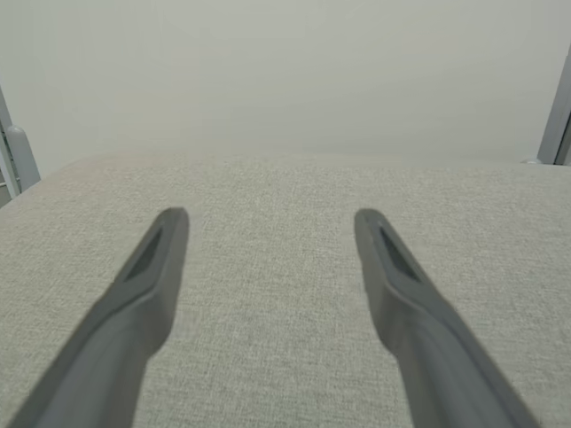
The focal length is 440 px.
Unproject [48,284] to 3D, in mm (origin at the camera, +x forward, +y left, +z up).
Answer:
(282, 154, -46)

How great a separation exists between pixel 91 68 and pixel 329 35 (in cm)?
42.4

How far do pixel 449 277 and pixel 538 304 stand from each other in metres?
0.050

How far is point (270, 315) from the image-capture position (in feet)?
0.824

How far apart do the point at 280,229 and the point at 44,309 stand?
0.161 meters

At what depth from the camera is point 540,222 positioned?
319mm

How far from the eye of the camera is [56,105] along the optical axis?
2.663 ft

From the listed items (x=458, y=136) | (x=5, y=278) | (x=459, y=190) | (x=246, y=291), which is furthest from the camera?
(x=458, y=136)

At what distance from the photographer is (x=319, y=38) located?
0.655 metres

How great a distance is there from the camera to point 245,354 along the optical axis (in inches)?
9.07

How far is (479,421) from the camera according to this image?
2.29 inches

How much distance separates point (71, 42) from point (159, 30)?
0.558 ft

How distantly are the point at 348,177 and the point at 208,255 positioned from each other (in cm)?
15.8

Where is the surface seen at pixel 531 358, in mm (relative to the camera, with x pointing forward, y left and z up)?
(220, -124, -73)

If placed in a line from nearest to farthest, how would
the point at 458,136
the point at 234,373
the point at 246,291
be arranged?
the point at 234,373
the point at 246,291
the point at 458,136

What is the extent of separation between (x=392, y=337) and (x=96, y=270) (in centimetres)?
25.5

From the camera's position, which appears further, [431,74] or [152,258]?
[431,74]

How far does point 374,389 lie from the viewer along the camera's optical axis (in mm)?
211

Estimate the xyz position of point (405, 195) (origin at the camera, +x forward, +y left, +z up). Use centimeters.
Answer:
(35.9, -10.0, 1.5)

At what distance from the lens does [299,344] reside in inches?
9.23

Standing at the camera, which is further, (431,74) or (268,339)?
(431,74)

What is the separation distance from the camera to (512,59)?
62.1 centimetres

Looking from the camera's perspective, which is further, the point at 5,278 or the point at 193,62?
the point at 193,62
